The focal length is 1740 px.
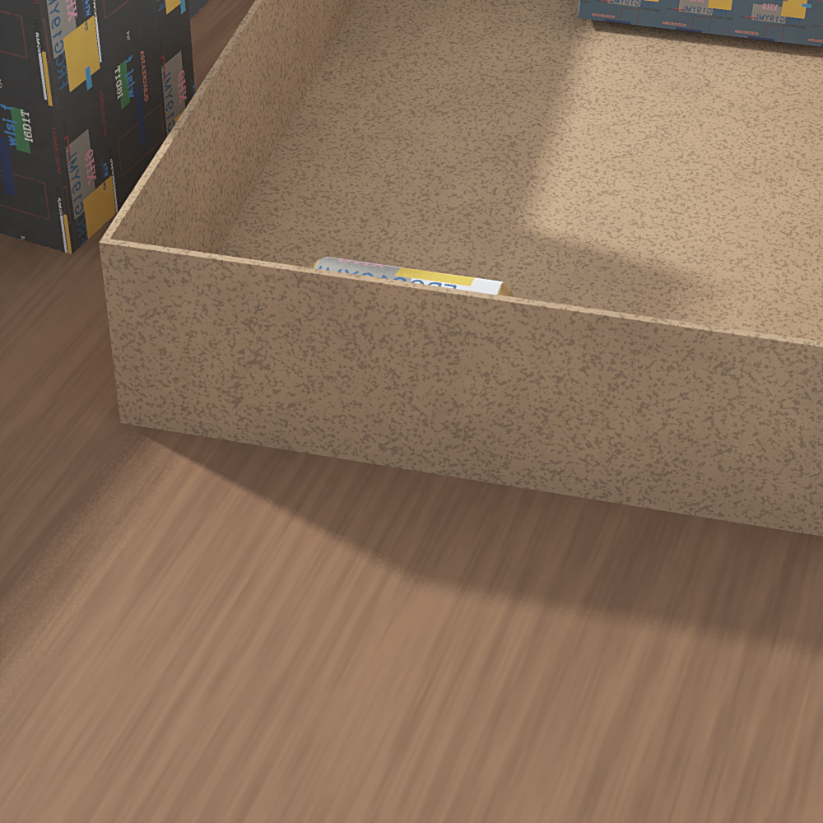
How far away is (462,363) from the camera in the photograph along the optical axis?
0.879m

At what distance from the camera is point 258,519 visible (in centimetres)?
90.1

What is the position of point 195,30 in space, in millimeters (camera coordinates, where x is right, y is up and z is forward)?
(-163, 288, 1313)

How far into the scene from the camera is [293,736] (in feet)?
2.595

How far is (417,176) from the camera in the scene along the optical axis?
1154 millimetres

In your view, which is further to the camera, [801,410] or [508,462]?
[508,462]

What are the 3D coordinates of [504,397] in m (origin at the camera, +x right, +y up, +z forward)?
(0.048, 0.007, 0.887)

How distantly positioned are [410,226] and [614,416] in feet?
0.912

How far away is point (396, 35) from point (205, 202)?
0.330 metres

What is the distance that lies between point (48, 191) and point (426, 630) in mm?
394

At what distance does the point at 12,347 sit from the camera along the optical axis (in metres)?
1.009

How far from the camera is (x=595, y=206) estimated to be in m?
1.129

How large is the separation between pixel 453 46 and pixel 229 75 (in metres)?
0.293

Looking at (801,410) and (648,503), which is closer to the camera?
(801,410)

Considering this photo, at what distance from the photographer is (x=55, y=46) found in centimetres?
100.0

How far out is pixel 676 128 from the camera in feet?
3.960

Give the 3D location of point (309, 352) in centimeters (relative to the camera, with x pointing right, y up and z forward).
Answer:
(-5.3, 3.0, 89.7)

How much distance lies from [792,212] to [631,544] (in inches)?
13.21

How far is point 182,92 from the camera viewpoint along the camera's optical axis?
1.153 m

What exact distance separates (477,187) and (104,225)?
0.800ft
